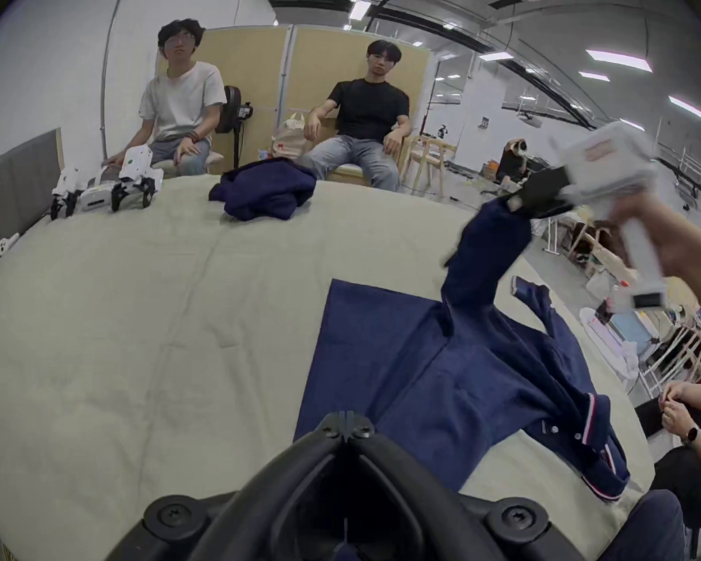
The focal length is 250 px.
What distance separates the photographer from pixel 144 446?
152 mm

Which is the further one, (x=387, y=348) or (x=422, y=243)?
(x=422, y=243)

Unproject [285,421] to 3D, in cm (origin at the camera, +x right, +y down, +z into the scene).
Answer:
(-6.5, 13.8, 21.6)

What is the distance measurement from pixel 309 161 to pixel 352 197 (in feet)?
1.811

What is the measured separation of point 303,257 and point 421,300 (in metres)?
0.221

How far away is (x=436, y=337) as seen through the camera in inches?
12.68

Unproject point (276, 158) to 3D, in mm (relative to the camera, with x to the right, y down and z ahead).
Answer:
(-218, -366, 676)

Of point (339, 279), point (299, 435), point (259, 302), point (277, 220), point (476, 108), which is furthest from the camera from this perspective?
point (476, 108)

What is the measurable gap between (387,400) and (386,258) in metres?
0.313

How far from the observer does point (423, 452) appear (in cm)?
20.0

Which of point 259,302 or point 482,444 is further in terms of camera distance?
point 259,302

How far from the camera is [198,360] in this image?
248 millimetres

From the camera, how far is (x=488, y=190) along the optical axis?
4.313m

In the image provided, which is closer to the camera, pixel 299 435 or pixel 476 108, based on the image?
pixel 299 435

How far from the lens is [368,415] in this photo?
22.3 cm

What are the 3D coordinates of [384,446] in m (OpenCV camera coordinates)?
(0.012, 0.058, 0.075)

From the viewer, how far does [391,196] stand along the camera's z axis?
0.897 metres

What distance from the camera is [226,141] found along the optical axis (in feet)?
4.822

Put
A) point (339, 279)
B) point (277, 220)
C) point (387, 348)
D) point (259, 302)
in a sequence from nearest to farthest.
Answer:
point (387, 348) → point (259, 302) → point (339, 279) → point (277, 220)

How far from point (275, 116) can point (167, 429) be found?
1944 millimetres

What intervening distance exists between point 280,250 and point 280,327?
191 millimetres

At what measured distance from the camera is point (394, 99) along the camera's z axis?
51.08 inches

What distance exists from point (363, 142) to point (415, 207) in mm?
768
